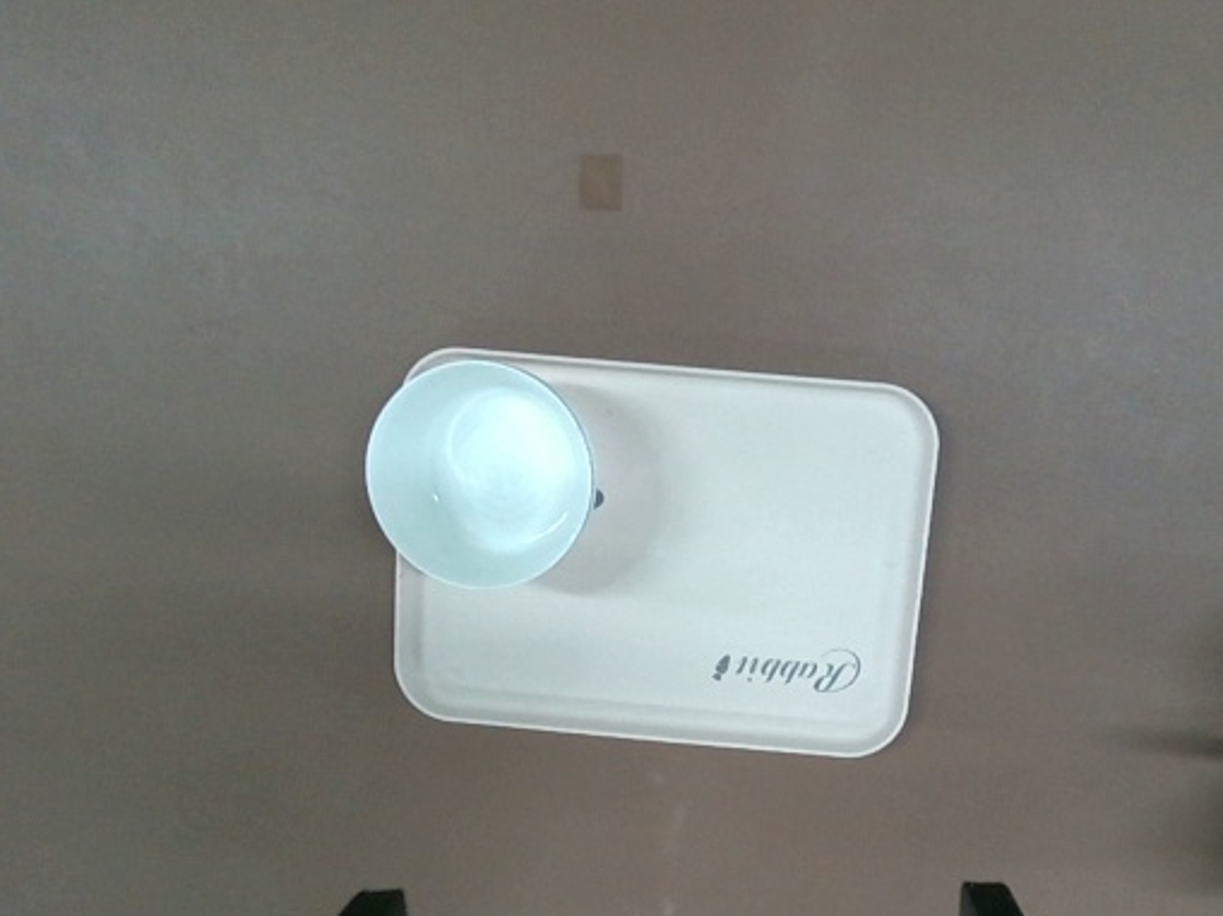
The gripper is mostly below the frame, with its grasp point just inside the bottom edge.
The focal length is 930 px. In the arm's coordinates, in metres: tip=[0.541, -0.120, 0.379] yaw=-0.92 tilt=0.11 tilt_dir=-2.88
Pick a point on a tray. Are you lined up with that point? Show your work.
Tray: at (765, 568)
Going straight down, the gripper lands at: (757, 533)
Error right in the image ≈ 0.004 m
Error up in the image ≈ -0.021 m
Image right, in the arm's axes = (cos(yaw), sin(yaw)) = (cos(-0.92), sin(-0.92)) = (0.606, -0.796)
Image up, in the arm's axes = (-sin(yaw), cos(yaw)) = (0.796, 0.606)
Move = error right × image right + error up × image up = 0.004 × (0.606, -0.796) + (-0.021) × (0.796, 0.606) = (-0.014, -0.016) m
Goal = tip + move = (0.541, -0.120) + (-0.014, -0.016) = (0.527, -0.136) m
Length of the move = √((-0.014)² + (-0.016)²) = 0.021 m
Lined up (within 0.02 m)? 0.021 ≥ 0.02, so no
